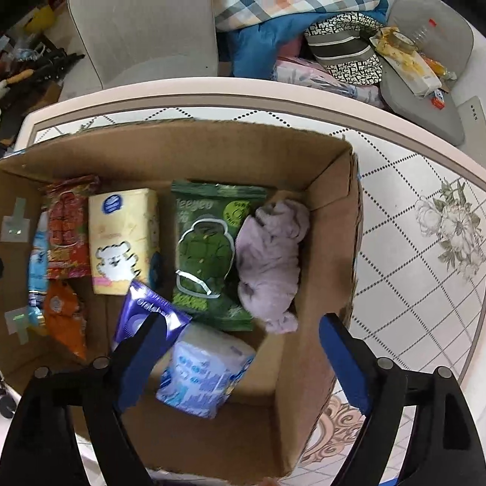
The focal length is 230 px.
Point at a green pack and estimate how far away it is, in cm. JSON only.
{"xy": [211, 213], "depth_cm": 17.7}
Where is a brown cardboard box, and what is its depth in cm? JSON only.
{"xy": [257, 437], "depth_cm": 17.2}
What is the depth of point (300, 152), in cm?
13.3
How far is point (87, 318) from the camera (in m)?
0.23
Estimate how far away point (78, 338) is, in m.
0.20
